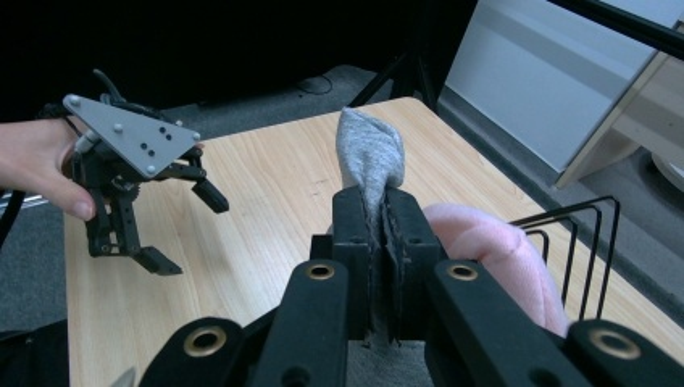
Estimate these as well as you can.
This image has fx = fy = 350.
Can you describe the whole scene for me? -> You are looking over a light wood-grain tabletop, with grey fabric pinched between your black jaws. A soft pink item and a black wire rack are on the right, while a person's hand on the left holds another gripper with a grey triangular plate. Beyond the table there is grey carpet, a dark backdrop and a pale panel.
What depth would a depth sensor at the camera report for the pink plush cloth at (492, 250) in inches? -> It's roughly 8 inches from the lens.
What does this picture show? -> Your black gripper is holding a piece of grey fabric above a light wooden table, with a soft pink item, a black wire rack and another gripper held by a hand nearby.
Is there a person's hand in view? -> Yes, on the left.
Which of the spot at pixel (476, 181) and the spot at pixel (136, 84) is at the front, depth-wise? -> I'd say the spot at pixel (476, 181).
